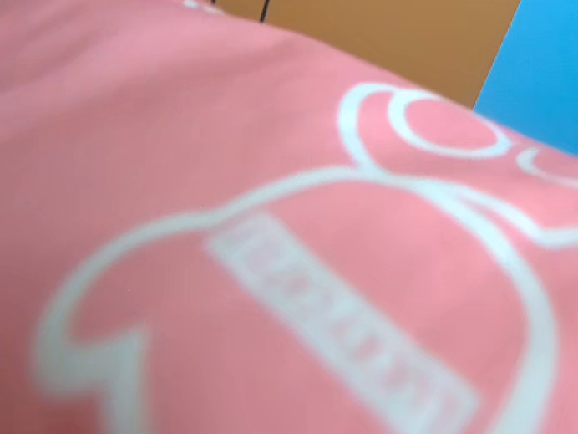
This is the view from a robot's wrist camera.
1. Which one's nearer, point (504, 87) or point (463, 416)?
point (463, 416)
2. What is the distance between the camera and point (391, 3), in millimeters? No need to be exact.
436
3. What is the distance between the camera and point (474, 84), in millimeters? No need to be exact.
486
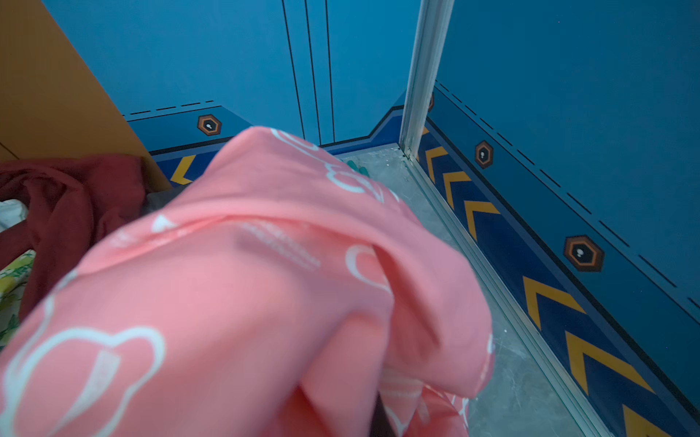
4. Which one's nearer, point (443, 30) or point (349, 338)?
point (349, 338)
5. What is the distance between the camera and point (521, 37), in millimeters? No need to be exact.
325
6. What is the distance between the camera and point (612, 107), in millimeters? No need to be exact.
250
